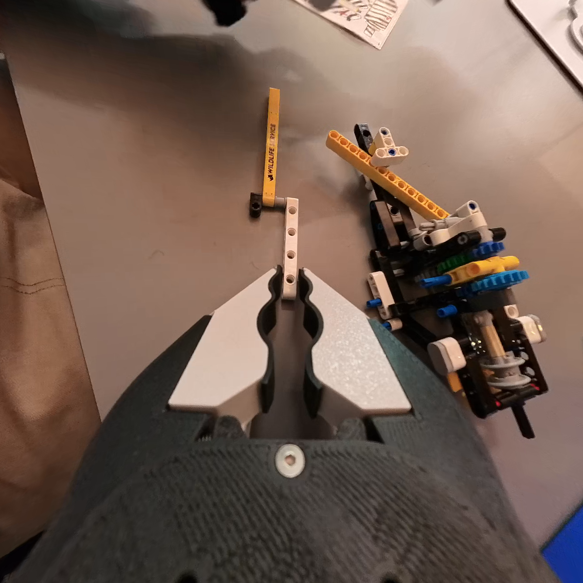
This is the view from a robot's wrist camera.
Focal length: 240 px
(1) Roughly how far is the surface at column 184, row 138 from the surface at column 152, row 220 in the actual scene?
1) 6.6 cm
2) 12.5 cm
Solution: 1) 6.6 cm
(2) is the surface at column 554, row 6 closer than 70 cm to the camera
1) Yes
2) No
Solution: 1) Yes
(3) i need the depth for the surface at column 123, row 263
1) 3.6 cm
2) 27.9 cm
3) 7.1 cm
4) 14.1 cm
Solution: 4) 14.1 cm
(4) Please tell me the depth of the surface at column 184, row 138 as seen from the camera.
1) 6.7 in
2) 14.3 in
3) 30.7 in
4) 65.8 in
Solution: 1) 6.7 in
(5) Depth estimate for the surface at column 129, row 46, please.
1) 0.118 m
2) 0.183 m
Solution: 2) 0.183 m
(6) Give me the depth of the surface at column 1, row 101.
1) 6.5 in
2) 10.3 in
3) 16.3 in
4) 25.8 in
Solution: 1) 6.5 in
